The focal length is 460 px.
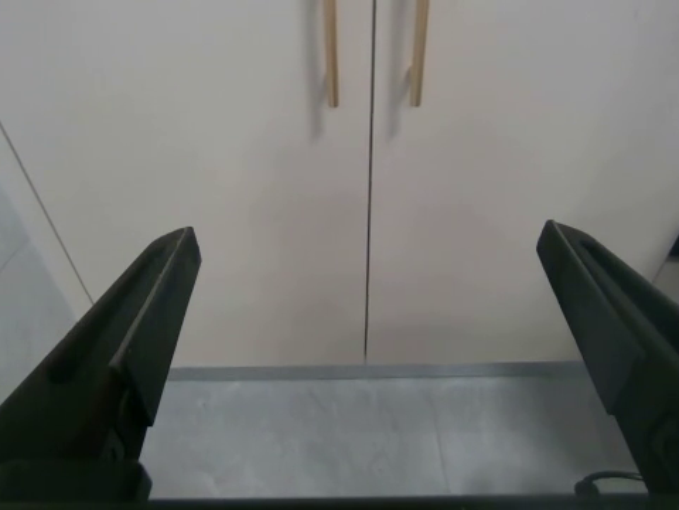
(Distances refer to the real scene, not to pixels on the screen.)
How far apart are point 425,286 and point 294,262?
0.626 ft

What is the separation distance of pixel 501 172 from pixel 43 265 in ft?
2.004

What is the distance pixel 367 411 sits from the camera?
832mm

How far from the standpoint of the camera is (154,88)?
1.562 feet

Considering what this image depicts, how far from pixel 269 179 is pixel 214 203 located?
0.079 metres

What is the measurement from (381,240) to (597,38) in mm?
320

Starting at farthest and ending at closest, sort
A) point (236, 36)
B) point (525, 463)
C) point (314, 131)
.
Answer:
point (525, 463) → point (314, 131) → point (236, 36)

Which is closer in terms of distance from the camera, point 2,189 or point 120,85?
point 120,85

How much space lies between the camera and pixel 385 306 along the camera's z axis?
691 millimetres

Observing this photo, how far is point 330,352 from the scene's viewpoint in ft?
2.488

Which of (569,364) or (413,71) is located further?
(569,364)

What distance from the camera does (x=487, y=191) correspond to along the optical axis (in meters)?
0.563

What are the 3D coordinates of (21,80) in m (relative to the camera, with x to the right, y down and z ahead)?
(-0.327, -0.180, 0.468)

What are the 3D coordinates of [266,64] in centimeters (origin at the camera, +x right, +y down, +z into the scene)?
(-7.3, -19.1, 46.3)

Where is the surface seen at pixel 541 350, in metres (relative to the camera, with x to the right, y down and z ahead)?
(0.334, 0.158, 0.755)

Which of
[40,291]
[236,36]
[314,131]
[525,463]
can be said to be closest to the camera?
[236,36]

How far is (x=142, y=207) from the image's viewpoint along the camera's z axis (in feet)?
1.865

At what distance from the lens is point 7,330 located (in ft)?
1.809

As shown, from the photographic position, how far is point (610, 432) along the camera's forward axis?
791 mm

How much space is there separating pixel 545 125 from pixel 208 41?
1.198 ft

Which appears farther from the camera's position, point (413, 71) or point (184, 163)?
point (184, 163)

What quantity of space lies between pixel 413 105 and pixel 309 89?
11.0 centimetres

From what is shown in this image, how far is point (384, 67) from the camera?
1.534 feet
